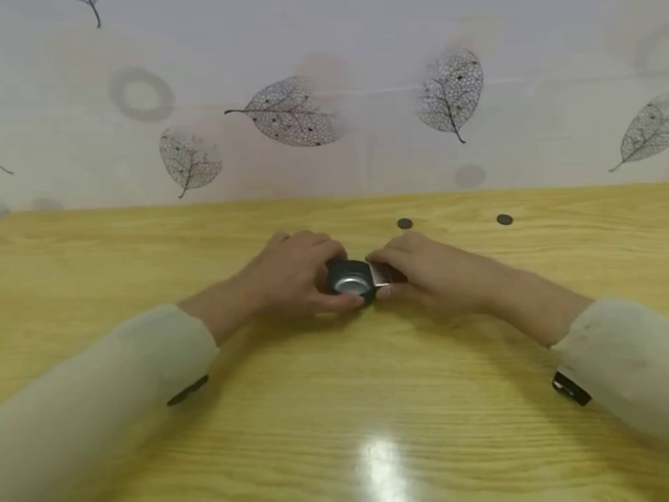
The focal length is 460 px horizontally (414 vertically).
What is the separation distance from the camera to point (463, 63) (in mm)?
499

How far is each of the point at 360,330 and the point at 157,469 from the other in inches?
8.80

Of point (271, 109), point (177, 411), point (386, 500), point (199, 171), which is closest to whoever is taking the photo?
point (386, 500)

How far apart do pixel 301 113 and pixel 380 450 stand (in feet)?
1.30

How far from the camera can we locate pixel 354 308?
1.573 ft

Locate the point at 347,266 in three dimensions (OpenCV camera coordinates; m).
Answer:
(0.015, 0.019, 0.530)

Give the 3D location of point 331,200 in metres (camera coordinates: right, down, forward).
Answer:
(-0.004, -0.078, 0.636)

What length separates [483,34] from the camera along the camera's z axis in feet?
1.56

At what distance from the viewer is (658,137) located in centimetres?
58.3

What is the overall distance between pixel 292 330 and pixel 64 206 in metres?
0.39

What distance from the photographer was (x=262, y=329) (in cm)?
48.8

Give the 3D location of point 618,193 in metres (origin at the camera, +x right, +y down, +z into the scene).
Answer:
(0.374, -0.085, 0.617)

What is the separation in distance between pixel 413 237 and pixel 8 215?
55.6 cm

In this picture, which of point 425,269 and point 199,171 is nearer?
point 425,269

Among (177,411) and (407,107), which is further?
(407,107)

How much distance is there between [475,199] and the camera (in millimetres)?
630

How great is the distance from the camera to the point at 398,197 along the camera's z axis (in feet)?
2.10

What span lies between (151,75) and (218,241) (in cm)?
22.8

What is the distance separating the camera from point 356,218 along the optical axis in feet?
2.00

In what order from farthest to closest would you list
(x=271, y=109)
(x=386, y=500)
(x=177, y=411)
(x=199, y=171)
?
(x=199, y=171) → (x=271, y=109) → (x=177, y=411) → (x=386, y=500)

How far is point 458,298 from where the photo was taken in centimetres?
42.2

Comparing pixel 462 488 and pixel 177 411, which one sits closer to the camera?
pixel 462 488

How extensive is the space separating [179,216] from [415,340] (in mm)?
355
